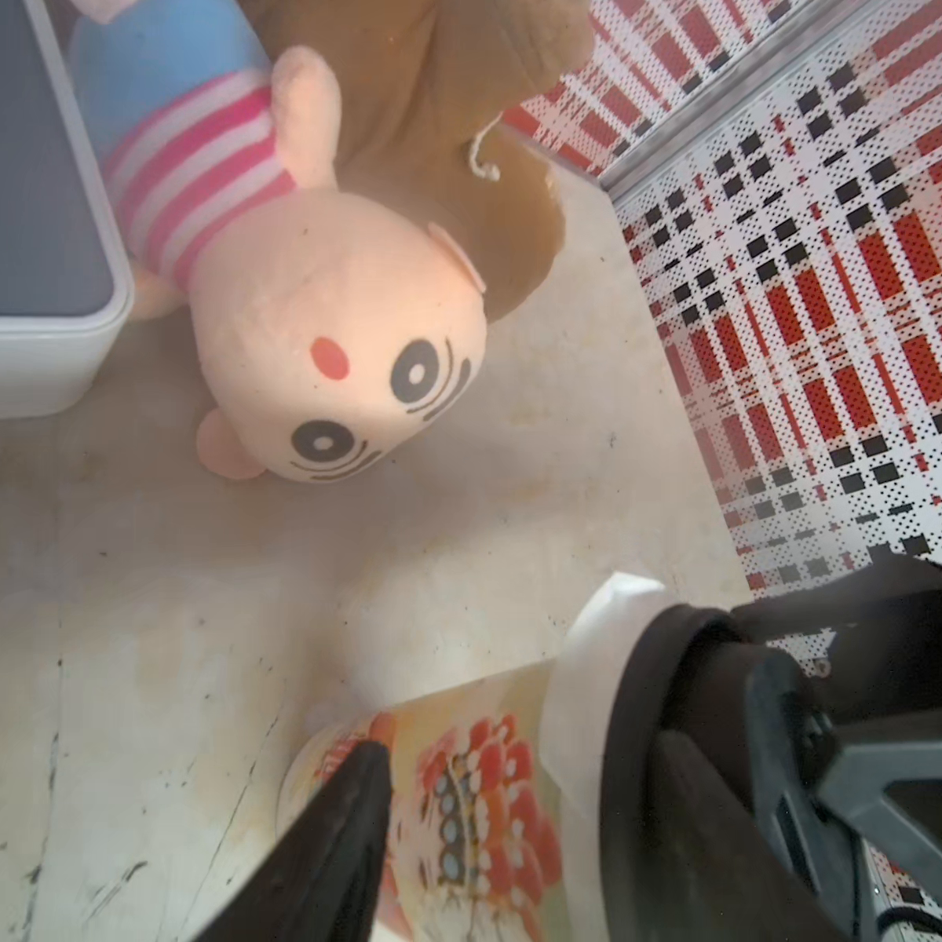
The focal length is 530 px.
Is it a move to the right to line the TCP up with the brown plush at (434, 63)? no
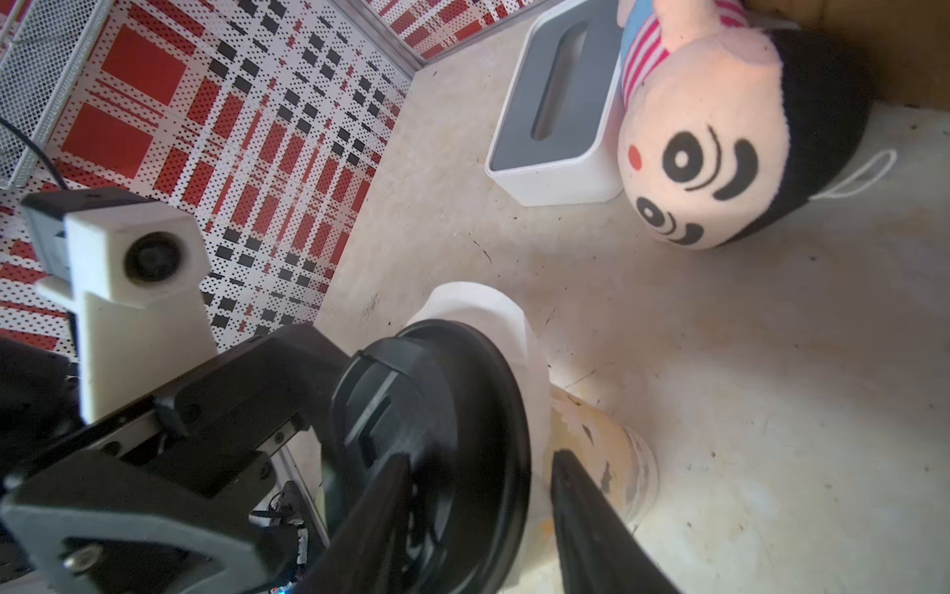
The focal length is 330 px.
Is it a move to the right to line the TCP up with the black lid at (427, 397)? no
